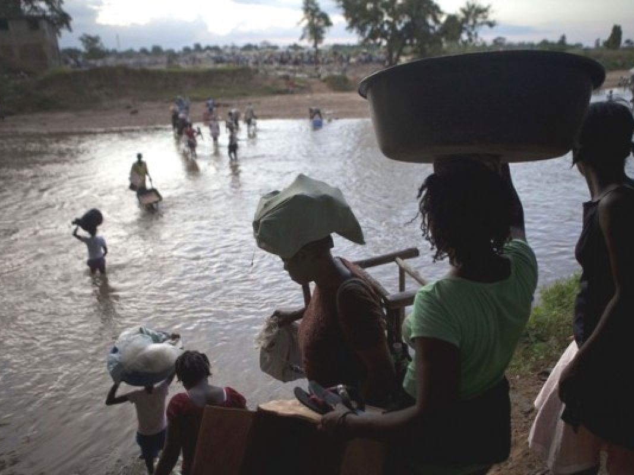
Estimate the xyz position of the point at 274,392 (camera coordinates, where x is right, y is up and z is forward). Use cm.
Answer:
(-40, -148, 454)

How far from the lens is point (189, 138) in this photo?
18.0 metres

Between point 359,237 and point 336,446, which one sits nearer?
point 336,446

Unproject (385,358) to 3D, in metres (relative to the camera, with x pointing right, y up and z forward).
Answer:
(0.25, -0.45, 1.77)

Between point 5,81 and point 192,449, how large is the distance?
135 ft

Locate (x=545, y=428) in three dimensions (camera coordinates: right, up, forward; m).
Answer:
(1.11, -0.93, 2.34)

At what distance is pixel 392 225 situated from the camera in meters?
9.13

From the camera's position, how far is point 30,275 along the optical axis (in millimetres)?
7554

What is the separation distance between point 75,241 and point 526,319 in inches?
365

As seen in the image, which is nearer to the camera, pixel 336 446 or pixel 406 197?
pixel 336 446

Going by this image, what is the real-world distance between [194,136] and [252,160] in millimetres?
2988

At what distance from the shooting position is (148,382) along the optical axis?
10.1ft

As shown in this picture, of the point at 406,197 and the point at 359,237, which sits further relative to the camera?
the point at 406,197

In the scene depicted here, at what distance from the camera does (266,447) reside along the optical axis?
162 cm

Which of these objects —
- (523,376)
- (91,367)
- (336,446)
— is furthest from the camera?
(91,367)

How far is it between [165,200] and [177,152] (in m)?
7.78

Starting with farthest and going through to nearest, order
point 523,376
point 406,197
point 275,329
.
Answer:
point 406,197, point 523,376, point 275,329

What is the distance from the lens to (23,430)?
4.24 m

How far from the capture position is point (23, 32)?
38.2 metres

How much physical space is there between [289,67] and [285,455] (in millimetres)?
55157

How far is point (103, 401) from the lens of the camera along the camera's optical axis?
4595mm

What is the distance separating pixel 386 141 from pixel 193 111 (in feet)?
110

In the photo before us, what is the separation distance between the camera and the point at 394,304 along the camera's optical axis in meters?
2.44
